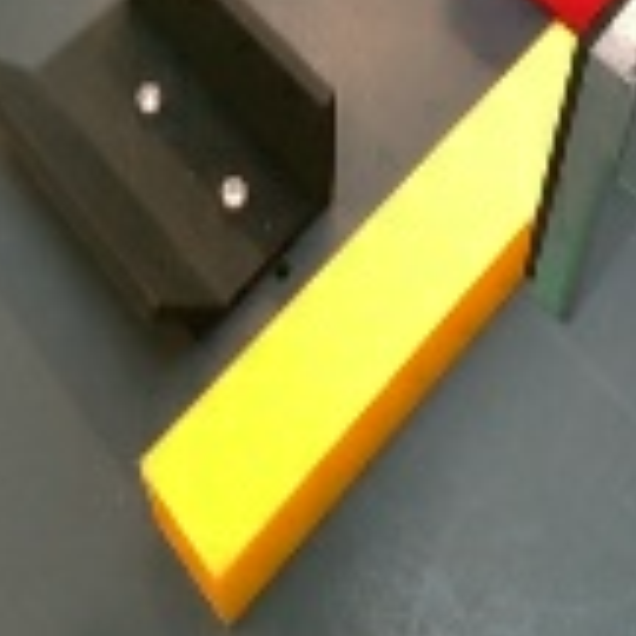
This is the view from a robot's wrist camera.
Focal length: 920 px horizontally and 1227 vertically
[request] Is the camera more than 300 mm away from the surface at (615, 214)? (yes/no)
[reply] no
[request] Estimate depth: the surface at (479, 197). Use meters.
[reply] 0.315 m
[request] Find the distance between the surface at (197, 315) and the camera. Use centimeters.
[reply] 32.2 cm
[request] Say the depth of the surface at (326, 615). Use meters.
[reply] 0.299 m
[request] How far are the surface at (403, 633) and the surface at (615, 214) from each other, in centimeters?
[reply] 19.0 cm
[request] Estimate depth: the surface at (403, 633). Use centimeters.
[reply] 29.6 cm
